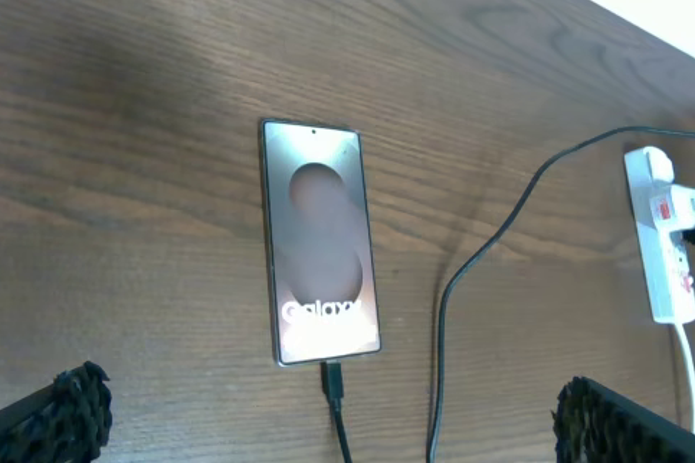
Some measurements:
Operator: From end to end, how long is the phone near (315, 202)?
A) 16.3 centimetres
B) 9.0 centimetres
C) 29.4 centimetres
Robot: A
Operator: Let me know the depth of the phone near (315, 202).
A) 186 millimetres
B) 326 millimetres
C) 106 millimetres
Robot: B
